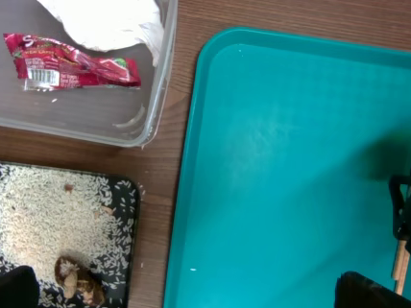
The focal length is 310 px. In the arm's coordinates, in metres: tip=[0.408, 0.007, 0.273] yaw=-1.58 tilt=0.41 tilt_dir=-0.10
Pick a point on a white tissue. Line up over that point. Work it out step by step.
White tissue: pixel (112, 22)
Spot straight below the gripper: (178, 191)
Error right in the image ≈ -0.070 m
Error up in the image ≈ 0.176 m
Image right, in the arm's axes = (cos(yaw), sin(yaw)) = (cos(-1.58), sin(-1.58)) = (-0.009, -1.000)
Image up, in the arm's axes = (-sin(yaw), cos(yaw)) = (1.000, -0.009)
Move = error right × image right + error up × image up = -0.070 × (-0.009, -1.000) + 0.176 × (1.000, -0.009) = (0.177, 0.068) m
Target = tip + move = (0.408, 0.007) + (0.177, 0.068) = (0.585, 0.075) m
Distance to move = √(0.177² + 0.068²) = 0.190 m
Lined up before the move (within 0.02 m)? 0.190 ≥ 0.02, so no
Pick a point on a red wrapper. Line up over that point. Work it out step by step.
Red wrapper: pixel (73, 69)
Spot straight below the gripper: (178, 191)
Error right in the image ≈ -0.113 m
Error up in the image ≈ 0.133 m
Image right, in the arm's axes = (cos(yaw), sin(yaw)) = (cos(-1.58), sin(-1.58)) = (-0.009, -1.000)
Image up, in the arm's axes = (-sin(yaw), cos(yaw)) = (1.000, -0.009)
Move = error right × image right + error up × image up = -0.113 × (-0.009, -1.000) + 0.133 × (1.000, -0.009) = (0.134, 0.112) m
Target = tip + move = (0.408, 0.007) + (0.134, 0.112) = (0.542, 0.119) m
Distance to move = √(0.134² + 0.112²) = 0.175 m
Lined up before the move (within 0.02 m)? 0.175 ≥ 0.02, so no
